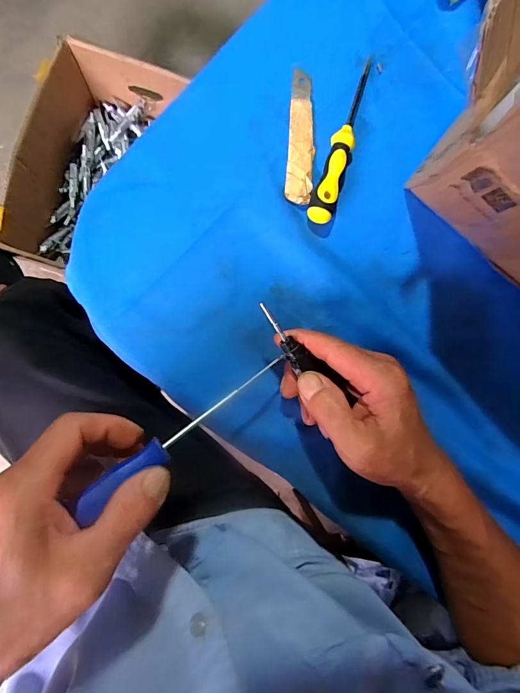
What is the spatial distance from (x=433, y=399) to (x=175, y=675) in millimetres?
285

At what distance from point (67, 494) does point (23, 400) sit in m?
0.104

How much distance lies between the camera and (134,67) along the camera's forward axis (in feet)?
2.443

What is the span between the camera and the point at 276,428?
32.1cm

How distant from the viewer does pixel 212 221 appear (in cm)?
31.7

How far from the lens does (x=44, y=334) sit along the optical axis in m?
0.334

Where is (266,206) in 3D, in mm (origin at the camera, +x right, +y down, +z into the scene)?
(6, -119, 323)

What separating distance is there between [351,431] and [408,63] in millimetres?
333

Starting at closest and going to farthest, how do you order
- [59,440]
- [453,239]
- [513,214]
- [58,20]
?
[59,440] < [513,214] < [453,239] < [58,20]

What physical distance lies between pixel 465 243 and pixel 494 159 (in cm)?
10.8

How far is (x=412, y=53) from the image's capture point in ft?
1.123

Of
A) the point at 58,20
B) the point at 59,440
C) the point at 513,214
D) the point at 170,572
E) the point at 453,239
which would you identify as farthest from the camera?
the point at 58,20

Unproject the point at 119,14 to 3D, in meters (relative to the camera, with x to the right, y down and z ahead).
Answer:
(-0.351, -0.828, 0.946)

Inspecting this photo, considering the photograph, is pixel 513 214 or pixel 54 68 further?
pixel 54 68

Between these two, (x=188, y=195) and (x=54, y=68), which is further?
(x=54, y=68)

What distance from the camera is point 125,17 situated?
946 millimetres

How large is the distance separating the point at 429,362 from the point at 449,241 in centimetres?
11.1

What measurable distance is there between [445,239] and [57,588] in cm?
37.4

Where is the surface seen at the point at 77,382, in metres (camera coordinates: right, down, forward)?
(-0.159, 0.031, 0.330)

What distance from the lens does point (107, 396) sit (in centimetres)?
34.4

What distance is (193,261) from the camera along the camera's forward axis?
31.4 cm

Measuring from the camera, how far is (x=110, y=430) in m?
0.234

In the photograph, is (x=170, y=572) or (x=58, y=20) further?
(x=58, y=20)
